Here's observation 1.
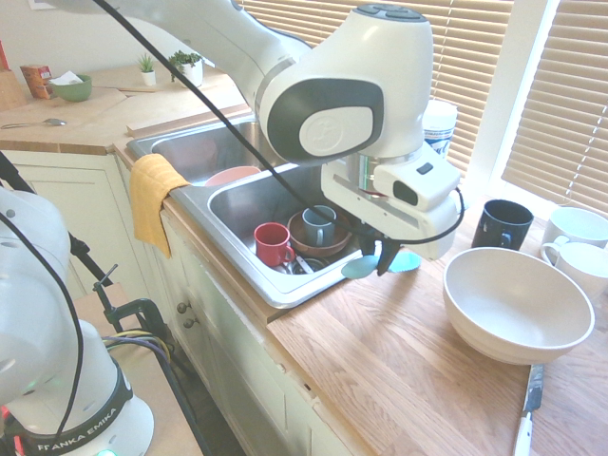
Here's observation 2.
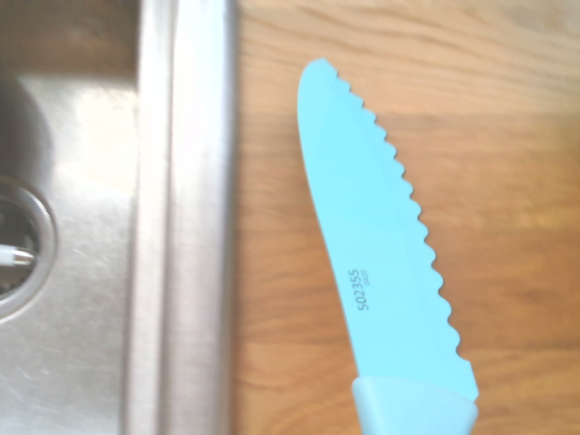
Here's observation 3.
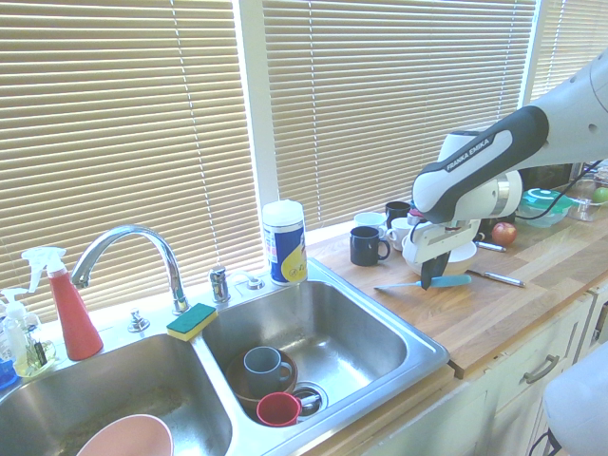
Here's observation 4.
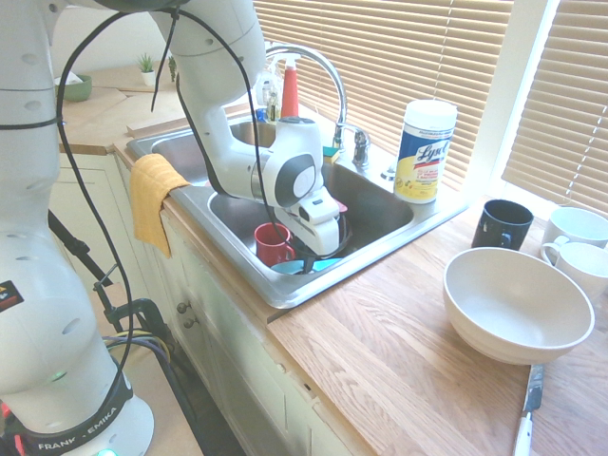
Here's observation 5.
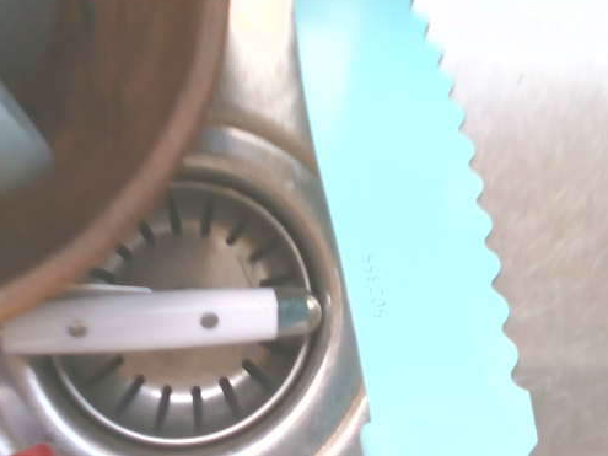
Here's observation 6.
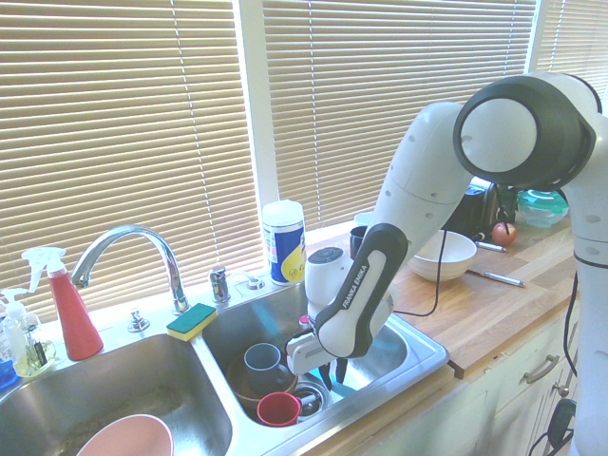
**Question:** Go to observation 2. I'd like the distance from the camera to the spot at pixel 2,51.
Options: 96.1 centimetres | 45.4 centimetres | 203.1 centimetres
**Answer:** 45.4 centimetres

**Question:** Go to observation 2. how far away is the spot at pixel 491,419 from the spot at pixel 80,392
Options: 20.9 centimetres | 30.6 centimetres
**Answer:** 30.6 centimetres

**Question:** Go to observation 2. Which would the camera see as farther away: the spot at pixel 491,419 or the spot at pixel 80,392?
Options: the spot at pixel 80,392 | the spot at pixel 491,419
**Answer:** the spot at pixel 80,392

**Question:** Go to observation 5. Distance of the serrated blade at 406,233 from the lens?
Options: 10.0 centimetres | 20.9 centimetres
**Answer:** 20.9 centimetres

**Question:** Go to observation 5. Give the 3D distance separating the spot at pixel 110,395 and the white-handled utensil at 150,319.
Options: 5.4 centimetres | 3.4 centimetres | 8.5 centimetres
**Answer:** 3.4 centimetres

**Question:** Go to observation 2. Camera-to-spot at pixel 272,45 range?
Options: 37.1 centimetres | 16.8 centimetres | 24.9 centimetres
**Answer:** 24.9 centimetres

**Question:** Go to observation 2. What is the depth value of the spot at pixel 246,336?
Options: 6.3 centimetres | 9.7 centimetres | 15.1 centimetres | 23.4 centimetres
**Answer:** 23.4 centimetres

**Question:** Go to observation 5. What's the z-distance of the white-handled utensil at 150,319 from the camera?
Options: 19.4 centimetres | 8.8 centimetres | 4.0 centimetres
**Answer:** 19.4 centimetres

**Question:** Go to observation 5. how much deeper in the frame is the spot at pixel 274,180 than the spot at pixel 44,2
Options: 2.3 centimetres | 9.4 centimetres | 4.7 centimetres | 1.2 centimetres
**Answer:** 4.7 centimetres

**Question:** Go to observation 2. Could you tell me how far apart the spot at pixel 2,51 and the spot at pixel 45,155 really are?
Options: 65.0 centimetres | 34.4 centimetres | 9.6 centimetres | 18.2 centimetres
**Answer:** 9.6 centimetres

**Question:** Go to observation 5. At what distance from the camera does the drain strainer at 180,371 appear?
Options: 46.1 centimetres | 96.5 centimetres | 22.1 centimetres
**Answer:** 22.1 centimetres

